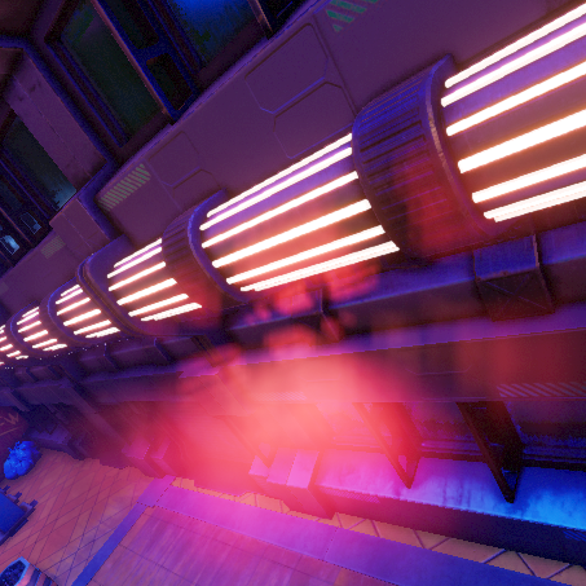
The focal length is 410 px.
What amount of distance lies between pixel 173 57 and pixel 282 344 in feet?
9.56

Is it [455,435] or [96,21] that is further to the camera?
[455,435]

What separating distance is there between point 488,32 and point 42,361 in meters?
8.82

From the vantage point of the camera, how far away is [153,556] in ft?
24.0

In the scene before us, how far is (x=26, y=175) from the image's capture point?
6045 millimetres

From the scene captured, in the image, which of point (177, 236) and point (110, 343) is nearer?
point (177, 236)

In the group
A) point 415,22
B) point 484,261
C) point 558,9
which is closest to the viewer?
point 558,9

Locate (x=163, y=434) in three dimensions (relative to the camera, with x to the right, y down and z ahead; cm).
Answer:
(-296, 325, 928)

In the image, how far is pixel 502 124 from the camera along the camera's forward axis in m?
1.72

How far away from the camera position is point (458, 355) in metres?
3.20

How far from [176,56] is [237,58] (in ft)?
1.93

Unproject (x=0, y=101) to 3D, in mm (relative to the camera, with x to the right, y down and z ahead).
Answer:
(-3446, -2236, 5035)

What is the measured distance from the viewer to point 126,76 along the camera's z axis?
4144 millimetres

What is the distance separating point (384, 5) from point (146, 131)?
2.77 meters

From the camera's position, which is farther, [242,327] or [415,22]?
[242,327]

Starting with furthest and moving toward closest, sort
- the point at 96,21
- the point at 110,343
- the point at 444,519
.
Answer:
the point at 110,343 > the point at 444,519 > the point at 96,21

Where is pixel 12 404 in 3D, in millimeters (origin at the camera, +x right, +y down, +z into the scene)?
(-9209, 3685, 13346)

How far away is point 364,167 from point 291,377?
2928 millimetres

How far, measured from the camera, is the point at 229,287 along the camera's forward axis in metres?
3.20

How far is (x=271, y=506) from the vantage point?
685cm

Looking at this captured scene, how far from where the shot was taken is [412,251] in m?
2.24

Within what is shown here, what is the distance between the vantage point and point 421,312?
11.5ft

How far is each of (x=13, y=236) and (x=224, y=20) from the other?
5.49m
